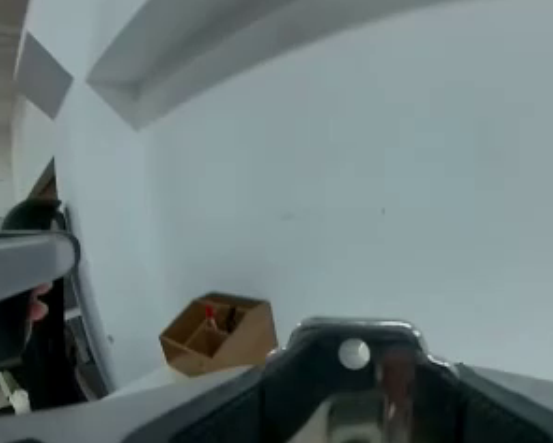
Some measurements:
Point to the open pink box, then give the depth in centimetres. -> I can't see the open pink box here.
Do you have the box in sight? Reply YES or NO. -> YES.
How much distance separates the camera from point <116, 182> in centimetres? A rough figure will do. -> Roughly 83 cm.
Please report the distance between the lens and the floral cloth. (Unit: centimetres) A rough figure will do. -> This image doesn't seem to have a floral cloth in it.
